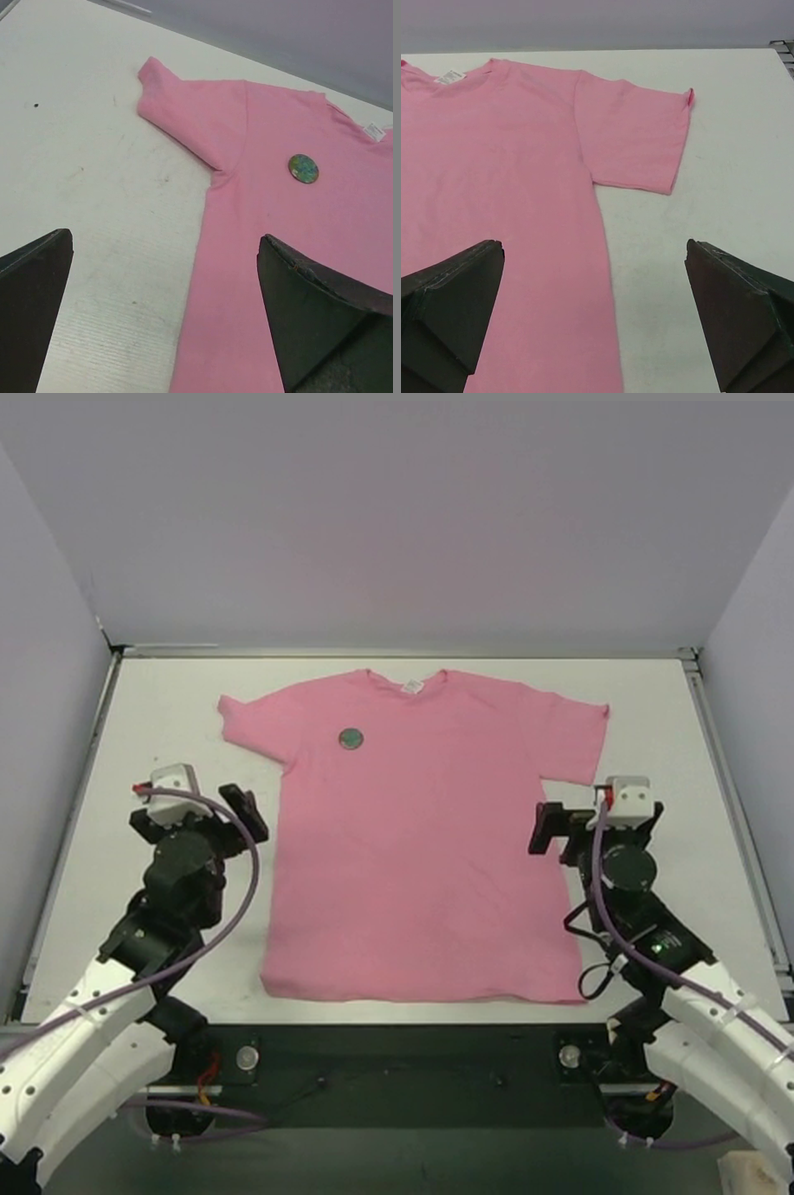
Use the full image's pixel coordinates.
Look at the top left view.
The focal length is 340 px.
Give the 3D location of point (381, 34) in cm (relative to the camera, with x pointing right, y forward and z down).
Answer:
(27.6, 52.5, -24.2)

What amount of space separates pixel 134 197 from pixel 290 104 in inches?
11.58

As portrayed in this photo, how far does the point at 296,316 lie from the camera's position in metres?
0.101

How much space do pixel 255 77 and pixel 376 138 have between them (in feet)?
0.685

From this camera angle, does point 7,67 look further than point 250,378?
Yes

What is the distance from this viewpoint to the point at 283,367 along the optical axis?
112 mm

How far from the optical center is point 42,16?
1.599 ft

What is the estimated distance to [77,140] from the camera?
1.281ft

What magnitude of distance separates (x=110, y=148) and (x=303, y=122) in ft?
0.943

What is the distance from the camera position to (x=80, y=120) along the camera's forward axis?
407mm

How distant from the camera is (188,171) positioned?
411mm

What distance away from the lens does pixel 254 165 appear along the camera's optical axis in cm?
44.2

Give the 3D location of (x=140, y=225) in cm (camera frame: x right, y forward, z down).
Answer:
(-5.9, 35.6, 3.1)

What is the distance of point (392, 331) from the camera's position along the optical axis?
0.190 feet

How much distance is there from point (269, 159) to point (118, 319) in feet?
0.908

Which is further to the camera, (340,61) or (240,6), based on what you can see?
(340,61)

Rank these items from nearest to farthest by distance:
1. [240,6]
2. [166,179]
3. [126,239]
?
[126,239]
[166,179]
[240,6]
